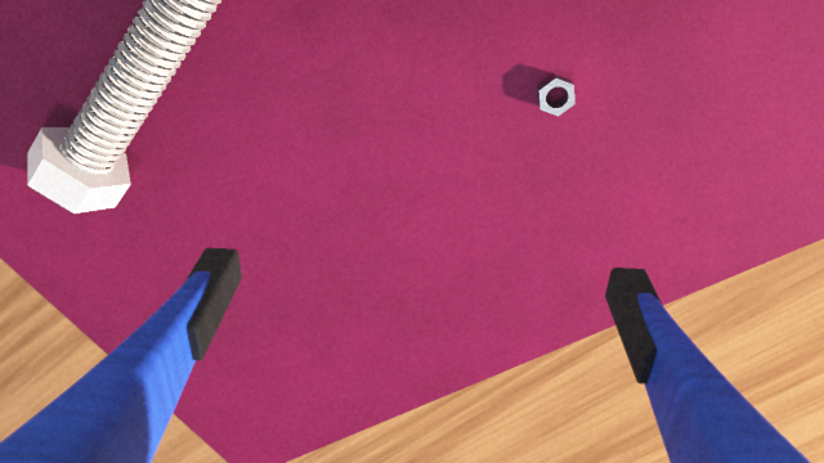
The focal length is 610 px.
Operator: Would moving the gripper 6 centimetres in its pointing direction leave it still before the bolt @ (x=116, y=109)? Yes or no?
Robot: Yes.
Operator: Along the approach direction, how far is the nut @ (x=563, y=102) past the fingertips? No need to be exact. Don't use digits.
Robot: Eleven centimetres.
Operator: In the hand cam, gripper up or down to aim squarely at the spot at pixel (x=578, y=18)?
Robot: Up.
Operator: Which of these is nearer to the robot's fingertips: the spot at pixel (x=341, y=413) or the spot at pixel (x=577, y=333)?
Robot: The spot at pixel (x=577, y=333).
